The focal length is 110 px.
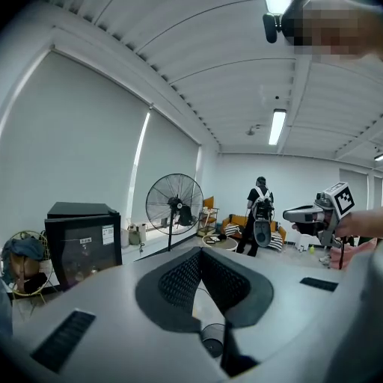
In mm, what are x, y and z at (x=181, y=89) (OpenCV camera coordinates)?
(-210, -1756, 1555)

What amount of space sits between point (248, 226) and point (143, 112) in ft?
8.919

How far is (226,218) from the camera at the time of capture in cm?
337.1

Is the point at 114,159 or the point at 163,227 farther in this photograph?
the point at 163,227

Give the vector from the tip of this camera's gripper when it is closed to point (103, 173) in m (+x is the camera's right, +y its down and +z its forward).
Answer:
(-1.121, -0.269, 1.124)

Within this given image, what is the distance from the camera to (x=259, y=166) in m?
3.088

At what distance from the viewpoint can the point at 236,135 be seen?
280.3 centimetres

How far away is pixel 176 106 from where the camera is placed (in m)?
1.773

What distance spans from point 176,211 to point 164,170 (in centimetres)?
98.1

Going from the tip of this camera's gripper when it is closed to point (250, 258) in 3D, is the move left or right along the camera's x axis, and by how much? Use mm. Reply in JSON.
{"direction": "right", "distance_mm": 29}

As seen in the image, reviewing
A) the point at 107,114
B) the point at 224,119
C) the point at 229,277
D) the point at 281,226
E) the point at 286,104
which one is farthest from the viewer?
the point at 281,226

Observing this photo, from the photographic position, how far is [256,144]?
3.018 m

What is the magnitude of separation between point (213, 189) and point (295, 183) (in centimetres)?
257.7

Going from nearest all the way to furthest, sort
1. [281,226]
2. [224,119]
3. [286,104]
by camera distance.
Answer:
1. [286,104]
2. [224,119]
3. [281,226]

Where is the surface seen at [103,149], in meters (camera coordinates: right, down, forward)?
(-1.094, -0.515, 1.177)

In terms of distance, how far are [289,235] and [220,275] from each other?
3.836 metres

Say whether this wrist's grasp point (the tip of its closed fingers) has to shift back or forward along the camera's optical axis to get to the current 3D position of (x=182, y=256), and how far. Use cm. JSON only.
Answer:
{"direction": "back", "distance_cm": 2.2}

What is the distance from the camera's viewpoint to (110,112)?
1.114 m

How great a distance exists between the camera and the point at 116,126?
124.0cm

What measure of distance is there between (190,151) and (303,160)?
3427mm

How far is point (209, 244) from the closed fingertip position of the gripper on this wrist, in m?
1.757

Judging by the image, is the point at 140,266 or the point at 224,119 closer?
the point at 140,266

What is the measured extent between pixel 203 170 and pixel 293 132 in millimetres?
2505

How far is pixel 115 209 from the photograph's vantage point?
1427 mm

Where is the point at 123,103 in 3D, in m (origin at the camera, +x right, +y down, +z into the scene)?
(-0.975, -1.208, 1.218)

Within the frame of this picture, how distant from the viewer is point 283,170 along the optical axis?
2731 mm

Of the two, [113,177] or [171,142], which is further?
[171,142]
